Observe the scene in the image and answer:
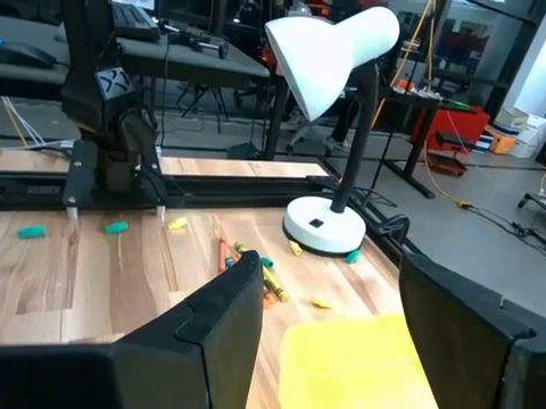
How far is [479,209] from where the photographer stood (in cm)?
298.1

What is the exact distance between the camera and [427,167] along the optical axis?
360.6 centimetres

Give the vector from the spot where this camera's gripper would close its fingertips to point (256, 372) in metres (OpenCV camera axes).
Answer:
(-0.034, 0.135, 0.231)

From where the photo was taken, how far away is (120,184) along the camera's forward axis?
51.8 centimetres

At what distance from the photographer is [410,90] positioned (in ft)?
8.276

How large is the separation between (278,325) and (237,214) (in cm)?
22.3

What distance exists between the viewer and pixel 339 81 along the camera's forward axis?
44.2 centimetres

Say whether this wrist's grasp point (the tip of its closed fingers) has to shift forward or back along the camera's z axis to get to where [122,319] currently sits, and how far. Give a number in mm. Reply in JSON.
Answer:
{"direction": "forward", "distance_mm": 257}

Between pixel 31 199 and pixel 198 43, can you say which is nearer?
pixel 31 199

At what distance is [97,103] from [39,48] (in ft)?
2.038

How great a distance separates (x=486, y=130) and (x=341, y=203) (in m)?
4.739

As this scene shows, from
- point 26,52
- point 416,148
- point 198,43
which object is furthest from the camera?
point 416,148

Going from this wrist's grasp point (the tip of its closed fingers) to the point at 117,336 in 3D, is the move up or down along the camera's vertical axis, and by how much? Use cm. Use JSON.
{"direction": "down", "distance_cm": 10.2}

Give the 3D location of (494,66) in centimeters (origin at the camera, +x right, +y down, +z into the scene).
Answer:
(270.1, -169.1, 426.8)

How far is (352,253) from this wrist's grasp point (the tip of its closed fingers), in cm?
42.8

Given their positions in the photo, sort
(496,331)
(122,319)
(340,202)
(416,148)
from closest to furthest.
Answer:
1. (496,331)
2. (122,319)
3. (340,202)
4. (416,148)

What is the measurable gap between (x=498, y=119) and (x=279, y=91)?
345.5cm

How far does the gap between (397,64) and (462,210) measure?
135.8 cm

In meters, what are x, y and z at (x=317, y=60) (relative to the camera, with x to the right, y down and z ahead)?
(0.052, -0.164, 0.417)

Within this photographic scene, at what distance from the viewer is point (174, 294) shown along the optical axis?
0.405 m

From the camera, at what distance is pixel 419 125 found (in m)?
3.252

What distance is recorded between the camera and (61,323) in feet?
1.149

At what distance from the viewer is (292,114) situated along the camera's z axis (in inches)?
137.41

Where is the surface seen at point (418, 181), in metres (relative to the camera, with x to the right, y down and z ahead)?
(1.325, -0.213, 3.268)

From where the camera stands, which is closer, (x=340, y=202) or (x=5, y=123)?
(x=340, y=202)

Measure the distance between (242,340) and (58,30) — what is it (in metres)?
1.253

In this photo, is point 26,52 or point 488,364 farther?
point 26,52
